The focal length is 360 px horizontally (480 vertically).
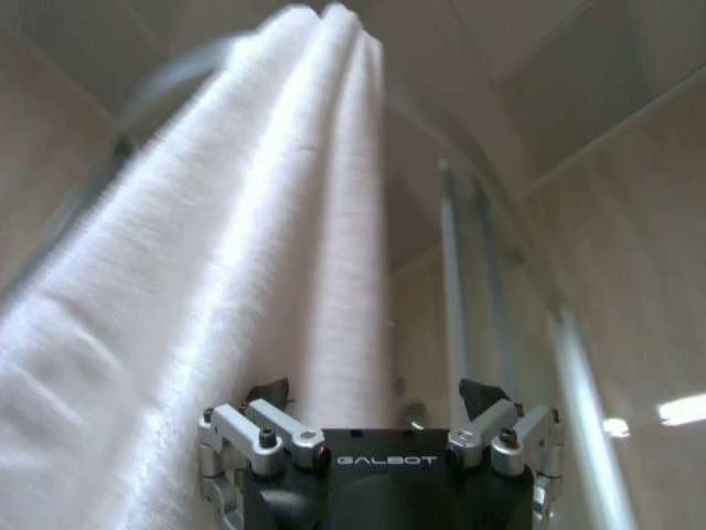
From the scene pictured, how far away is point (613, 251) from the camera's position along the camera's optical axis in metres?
0.833

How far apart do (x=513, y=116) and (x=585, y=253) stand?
12.68 inches

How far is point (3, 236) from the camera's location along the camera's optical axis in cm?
80.9

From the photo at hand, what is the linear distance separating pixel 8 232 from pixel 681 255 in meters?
1.463

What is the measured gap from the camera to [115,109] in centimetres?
101.3

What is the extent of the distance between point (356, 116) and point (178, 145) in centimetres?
16.5

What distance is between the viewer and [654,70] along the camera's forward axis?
87.6 cm

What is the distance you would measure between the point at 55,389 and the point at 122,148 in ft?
2.045

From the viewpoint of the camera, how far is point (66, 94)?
990mm

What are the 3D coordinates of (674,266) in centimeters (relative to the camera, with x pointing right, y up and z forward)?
(64.9, 0.2, 73.1)

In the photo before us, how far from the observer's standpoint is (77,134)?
0.998m

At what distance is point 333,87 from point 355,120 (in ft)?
0.115

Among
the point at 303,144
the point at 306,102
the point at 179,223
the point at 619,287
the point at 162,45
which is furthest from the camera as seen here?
the point at 162,45

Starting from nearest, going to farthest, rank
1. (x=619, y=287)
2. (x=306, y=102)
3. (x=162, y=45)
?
(x=306, y=102)
(x=619, y=287)
(x=162, y=45)

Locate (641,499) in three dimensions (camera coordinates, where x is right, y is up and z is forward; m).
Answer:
(0.488, -0.298, 0.612)

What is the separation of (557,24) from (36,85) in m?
1.330

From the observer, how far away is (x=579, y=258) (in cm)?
88.8

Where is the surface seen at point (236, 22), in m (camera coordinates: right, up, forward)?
(-0.291, 0.445, 0.866)

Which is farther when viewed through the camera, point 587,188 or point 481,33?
point 587,188

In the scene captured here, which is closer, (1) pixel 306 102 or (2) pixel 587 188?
(1) pixel 306 102

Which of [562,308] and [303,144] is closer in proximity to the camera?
[303,144]

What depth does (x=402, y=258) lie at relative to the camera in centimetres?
128.5

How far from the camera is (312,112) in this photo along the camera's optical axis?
30.2cm
